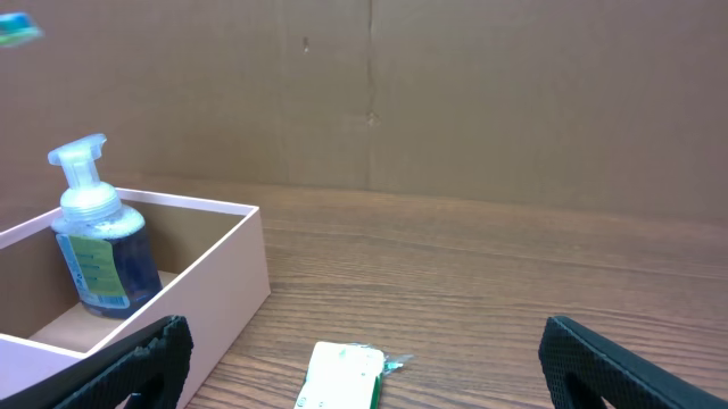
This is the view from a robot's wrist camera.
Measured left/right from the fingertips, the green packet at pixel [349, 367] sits 1 centimeter to the left.
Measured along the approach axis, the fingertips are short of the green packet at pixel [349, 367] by 13 centimeters.
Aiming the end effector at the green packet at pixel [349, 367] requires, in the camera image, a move down.
